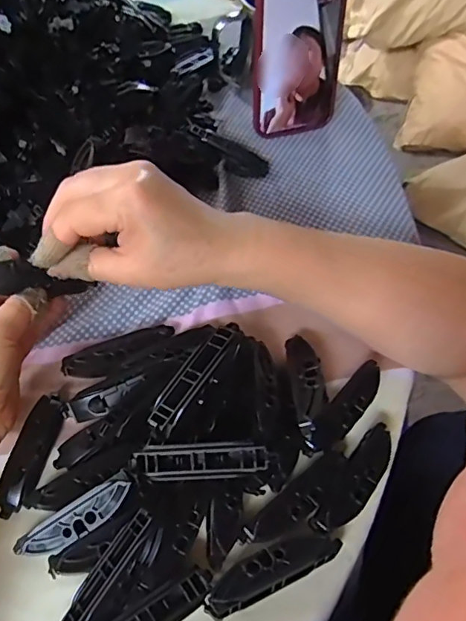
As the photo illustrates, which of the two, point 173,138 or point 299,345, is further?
point 173,138

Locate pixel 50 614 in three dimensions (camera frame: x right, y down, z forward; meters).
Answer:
(-0.100, 0.168, 0.253)

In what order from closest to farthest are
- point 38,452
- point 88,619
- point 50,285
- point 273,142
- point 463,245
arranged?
point 88,619
point 38,452
point 50,285
point 273,142
point 463,245

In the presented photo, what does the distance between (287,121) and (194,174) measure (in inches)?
4.51

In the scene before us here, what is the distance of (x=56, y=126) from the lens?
1.388 feet

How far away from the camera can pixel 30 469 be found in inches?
11.14

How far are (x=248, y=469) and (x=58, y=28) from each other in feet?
1.32

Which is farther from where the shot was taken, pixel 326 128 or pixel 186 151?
pixel 326 128

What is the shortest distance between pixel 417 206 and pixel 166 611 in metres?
1.49

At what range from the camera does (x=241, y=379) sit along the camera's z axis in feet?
1.04

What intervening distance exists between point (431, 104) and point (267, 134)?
4.843 ft

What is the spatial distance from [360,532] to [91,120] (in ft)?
1.21

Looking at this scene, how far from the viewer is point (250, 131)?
53.2 cm

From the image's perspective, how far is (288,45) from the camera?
1.613ft

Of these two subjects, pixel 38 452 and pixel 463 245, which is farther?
pixel 463 245

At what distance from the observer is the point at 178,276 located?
0.30 meters

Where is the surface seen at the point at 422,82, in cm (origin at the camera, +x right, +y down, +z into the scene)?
(55.8, -69.3, 183.9)

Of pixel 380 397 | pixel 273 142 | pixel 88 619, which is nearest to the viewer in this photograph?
pixel 88 619

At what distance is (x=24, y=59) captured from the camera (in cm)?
41.4

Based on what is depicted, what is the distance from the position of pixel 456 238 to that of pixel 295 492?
145.3 centimetres

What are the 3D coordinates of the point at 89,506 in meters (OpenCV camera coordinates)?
(-0.079, 0.108, 0.263)

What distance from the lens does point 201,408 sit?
30.1 centimetres

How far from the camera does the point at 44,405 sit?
312 mm
